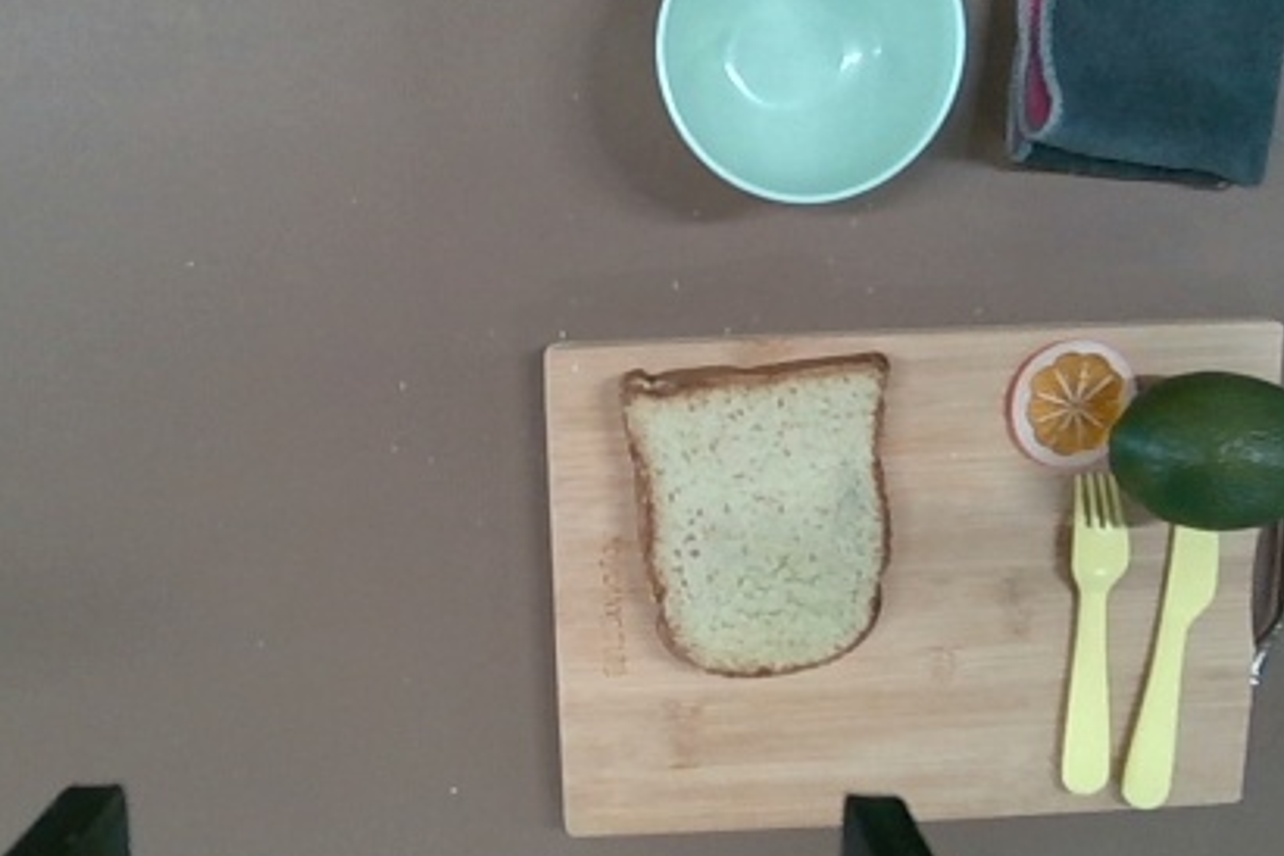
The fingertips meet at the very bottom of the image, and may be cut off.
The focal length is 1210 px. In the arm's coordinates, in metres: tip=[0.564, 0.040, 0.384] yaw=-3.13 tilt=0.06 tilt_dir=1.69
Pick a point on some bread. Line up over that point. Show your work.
Bread: pixel (751, 457)
Going straight down, the gripper lands at: (537, 362)
Error right in the image ~ 0.093 m
Error up in the image ~ -0.039 m
Image right, in the arm's axes = (cos(yaw), sin(yaw)) = (cos(-3.13), sin(-3.13)) = (-1.000, -0.012)
Image up, in the arm's axes = (-sin(yaw), cos(yaw)) = (0.012, -1.000)
Move = error right * image right + error up * image up = 0.093 * (-1.000, -0.012) + (-0.039) * (0.012, -1.000) = (-0.093, 0.038) m
Target = tip + move = (0.564, 0.040) + (-0.093, 0.038) = (0.471, 0.078) m
Distance to move = sqrt((-0.093)**2 + 0.038**2) = 0.100 m
Lined up before moving (within 0.02 m)? 0.100 >= 0.02, so no
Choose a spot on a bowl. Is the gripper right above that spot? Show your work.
Bowl: pixel (813, 4)
Going straight down, the gripper lands at: (537, 362)
Error right in the image ~ 0.116 m
Error up in the image ~ 0.151 m
Image right, in the arm's axes = (cos(yaw), sin(yaw)) = (cos(-3.13), sin(-3.13)) = (-1.000, -0.012)
Image up, in the arm's axes = (-sin(yaw), cos(yaw)) = (0.012, -1.000)
Move = error right * image right + error up * image up = 0.116 * (-1.000, -0.012) + 0.151 * (0.012, -1.000) = (-0.114, -0.152) m
Target = tip + move = (0.564, 0.040) + (-0.114, -0.152) = (0.450, -0.112) m
Distance to move = sqrt((-0.114)**2 + (-0.152)**2) = 0.190 m
Lined up (within 0.02 m)? 0.190 >= 0.02, so no
